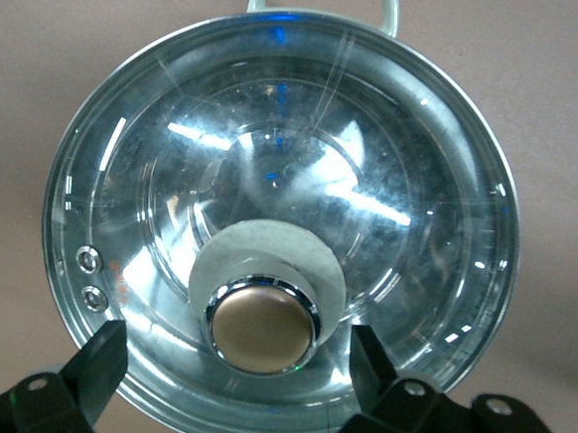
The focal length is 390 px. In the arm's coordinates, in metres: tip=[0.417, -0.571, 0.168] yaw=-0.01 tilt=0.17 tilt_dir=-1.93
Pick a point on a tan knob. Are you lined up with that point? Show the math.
Tan knob: pixel (262, 325)
Spot straight below the gripper: (262, 222)
Gap right in the picture ≈ 0.012 m
Gap up in the picture ≈ 0.026 m (measured in the arm's xy plane; from this camera angle, the point appears below the landing spot)
Picture right, in the arm's axes = (cos(yaw), sin(yaw)) = (cos(-0.01), sin(-0.01)) = (1.000, -0.010)
Picture up, in the arm's axes = (-sin(yaw), cos(yaw)) = (0.010, 1.000)
Move = gap right × picture right + gap up × picture up = 0.012 × (1.000, -0.010) + 0.026 × (0.010, 1.000) = (0.012, 0.026) m
Goal = tip + move = (0.417, -0.571) + (0.012, 0.026) = (0.429, -0.545) m
Length of the move = √(0.012² + 0.026²) = 0.029 m
Lined up (within 0.02 m)? 0.029 ≥ 0.02, so no
